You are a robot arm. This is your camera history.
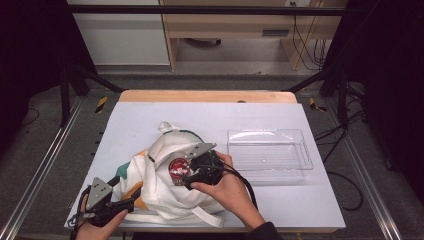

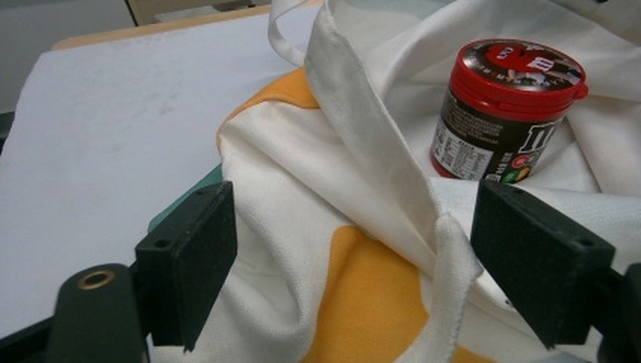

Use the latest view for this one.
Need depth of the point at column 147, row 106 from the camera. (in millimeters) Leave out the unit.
286
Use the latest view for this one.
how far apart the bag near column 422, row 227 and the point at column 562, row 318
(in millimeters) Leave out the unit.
65
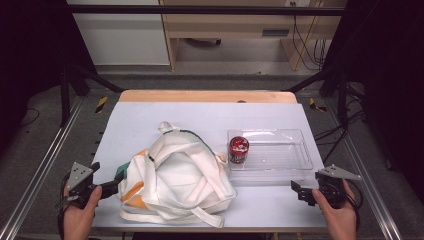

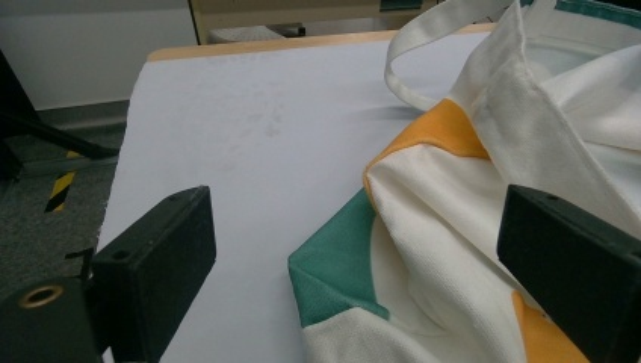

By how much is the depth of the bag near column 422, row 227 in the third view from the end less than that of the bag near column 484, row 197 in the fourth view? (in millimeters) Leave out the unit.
37
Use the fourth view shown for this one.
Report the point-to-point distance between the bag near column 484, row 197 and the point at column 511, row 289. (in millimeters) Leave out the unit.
45
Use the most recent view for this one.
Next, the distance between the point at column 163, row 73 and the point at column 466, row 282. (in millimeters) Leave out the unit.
362
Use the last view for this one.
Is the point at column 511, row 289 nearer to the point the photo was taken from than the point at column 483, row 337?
Nope
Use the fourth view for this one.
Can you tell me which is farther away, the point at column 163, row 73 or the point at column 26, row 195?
point at column 26, row 195
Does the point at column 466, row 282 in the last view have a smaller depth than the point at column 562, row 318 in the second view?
Nope
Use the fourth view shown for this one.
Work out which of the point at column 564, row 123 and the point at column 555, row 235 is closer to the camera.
point at column 555, row 235
